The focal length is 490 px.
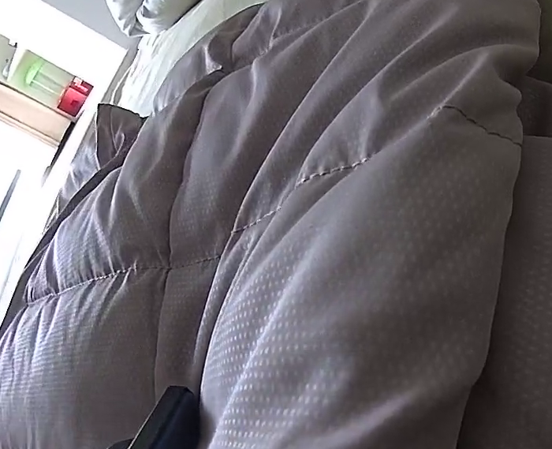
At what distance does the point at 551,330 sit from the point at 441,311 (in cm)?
1.8

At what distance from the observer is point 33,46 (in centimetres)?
183.9

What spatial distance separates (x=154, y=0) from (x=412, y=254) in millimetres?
857

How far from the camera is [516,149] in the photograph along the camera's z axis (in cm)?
8.1

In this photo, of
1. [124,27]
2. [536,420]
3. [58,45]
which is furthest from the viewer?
[58,45]

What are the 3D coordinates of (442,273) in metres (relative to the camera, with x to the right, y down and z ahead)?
(0.024, 0.007, 0.069)

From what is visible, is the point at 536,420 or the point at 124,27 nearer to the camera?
the point at 536,420

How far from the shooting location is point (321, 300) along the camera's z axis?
7.6 centimetres

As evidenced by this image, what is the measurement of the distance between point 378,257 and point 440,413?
0.99 inches

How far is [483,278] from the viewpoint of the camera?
69 mm

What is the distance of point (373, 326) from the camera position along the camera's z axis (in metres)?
0.068

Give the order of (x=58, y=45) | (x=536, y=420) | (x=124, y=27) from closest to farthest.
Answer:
1. (x=536, y=420)
2. (x=124, y=27)
3. (x=58, y=45)

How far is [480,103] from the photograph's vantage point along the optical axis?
84 mm

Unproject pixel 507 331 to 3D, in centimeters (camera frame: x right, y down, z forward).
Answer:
(3.5, 1.6, 6.7)

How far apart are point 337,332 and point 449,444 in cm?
2.3

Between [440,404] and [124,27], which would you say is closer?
[440,404]

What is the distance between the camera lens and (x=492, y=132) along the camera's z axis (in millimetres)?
82

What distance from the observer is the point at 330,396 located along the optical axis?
6.6cm

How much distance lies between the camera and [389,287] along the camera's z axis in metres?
0.070

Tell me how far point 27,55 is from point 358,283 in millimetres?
2429

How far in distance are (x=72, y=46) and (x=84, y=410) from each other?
202.7 centimetres

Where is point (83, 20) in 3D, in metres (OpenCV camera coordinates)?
(-0.776, -0.816, 1.725)
